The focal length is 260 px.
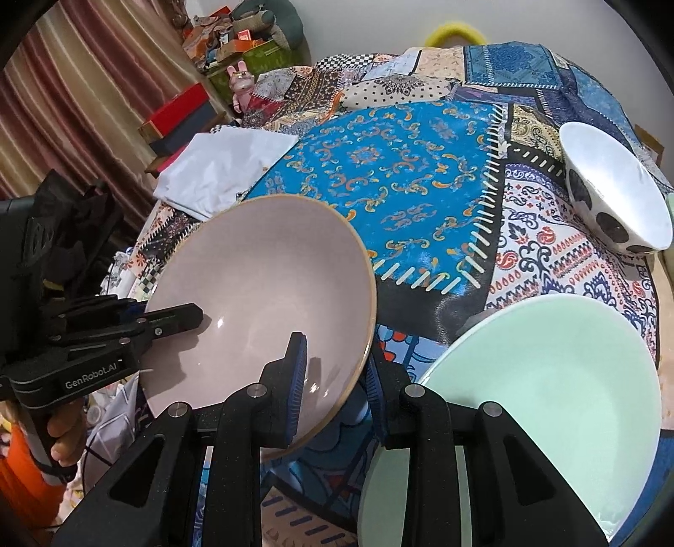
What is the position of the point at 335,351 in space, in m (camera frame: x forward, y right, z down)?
(0.129, 0.003, 0.037)

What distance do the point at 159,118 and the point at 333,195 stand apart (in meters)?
0.890

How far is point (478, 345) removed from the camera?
10.1cm

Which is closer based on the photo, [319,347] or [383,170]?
[319,347]

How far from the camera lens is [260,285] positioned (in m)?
0.178

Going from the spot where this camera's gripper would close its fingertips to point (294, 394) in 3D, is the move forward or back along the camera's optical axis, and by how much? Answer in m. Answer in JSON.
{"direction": "back", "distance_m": 0.050}

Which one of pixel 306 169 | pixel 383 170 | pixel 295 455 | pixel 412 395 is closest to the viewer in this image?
pixel 412 395

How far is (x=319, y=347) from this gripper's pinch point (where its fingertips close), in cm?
1.5

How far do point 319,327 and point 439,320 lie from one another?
7.0cm

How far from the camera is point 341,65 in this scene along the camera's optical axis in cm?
69.6

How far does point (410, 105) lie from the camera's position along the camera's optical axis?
251mm

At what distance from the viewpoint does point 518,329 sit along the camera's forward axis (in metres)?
0.099

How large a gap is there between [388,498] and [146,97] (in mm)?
1837

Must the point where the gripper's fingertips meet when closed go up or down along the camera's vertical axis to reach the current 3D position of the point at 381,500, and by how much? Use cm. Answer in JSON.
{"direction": "down", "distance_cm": 5.8}

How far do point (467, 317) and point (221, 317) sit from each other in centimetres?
16.3

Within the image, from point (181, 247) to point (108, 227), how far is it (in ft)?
3.770

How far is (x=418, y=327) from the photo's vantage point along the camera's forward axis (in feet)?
0.467

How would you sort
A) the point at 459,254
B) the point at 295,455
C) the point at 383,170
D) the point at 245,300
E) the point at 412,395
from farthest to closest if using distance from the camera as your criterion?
the point at 383,170, the point at 245,300, the point at 459,254, the point at 295,455, the point at 412,395

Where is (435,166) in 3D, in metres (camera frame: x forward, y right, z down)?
(0.208, 0.096, -0.103)

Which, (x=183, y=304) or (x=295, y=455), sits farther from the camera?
(x=183, y=304)

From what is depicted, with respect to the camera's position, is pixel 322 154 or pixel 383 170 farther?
pixel 322 154

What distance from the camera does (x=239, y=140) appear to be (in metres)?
0.580

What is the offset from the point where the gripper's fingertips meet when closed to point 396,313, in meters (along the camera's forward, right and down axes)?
(0.023, 0.039, -0.016)

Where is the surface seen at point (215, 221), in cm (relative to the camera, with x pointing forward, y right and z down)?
(17.2, -8.2, -4.2)

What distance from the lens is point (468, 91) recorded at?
346mm

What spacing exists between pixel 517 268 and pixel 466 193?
8.1 cm

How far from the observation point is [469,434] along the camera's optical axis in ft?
0.200
